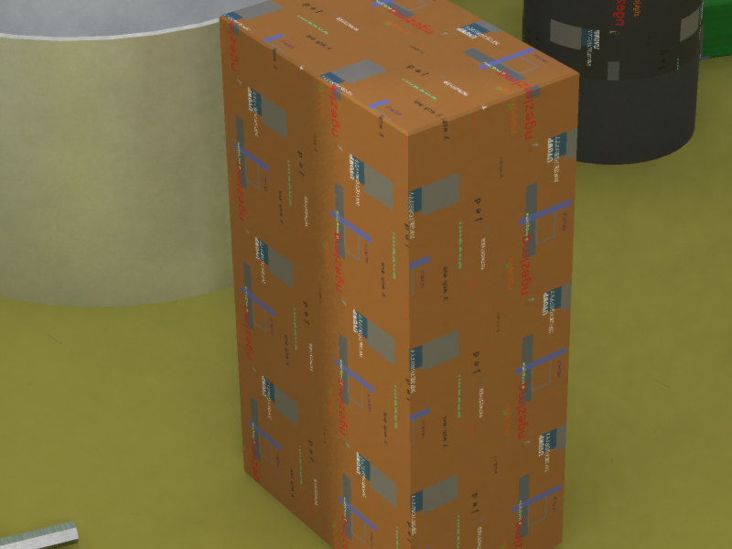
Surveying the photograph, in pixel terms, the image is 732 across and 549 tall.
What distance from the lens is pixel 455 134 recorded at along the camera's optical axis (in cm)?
63.9

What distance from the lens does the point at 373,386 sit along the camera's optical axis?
69.0 centimetres

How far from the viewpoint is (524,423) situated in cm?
71.1

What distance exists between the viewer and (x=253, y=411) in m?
0.764

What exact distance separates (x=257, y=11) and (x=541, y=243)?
0.368 ft

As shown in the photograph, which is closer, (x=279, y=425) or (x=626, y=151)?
(x=279, y=425)

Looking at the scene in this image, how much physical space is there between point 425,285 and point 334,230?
38 millimetres

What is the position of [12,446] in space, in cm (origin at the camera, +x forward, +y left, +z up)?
(80.1, 12.4, -6.1)

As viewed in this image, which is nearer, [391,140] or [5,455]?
[391,140]

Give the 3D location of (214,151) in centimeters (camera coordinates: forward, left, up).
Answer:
(85.2, 5.7, 4.6)

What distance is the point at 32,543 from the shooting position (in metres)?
0.747

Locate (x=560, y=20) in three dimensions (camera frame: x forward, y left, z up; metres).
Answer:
(0.939, -0.080, 0.105)

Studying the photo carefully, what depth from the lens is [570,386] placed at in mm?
827

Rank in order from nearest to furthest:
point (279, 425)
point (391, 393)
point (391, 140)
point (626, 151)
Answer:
point (391, 140), point (391, 393), point (279, 425), point (626, 151)

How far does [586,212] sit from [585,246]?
1.05 inches

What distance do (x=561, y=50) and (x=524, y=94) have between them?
0.303 metres

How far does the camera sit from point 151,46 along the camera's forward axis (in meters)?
0.819

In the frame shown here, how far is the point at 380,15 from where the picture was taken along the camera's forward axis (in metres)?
0.692

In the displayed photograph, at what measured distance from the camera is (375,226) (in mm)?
658

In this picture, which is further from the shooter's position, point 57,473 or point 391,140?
point 57,473

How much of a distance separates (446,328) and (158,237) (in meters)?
0.220

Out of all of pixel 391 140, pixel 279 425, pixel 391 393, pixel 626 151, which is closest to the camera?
pixel 391 140

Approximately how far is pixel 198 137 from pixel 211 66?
0.029m
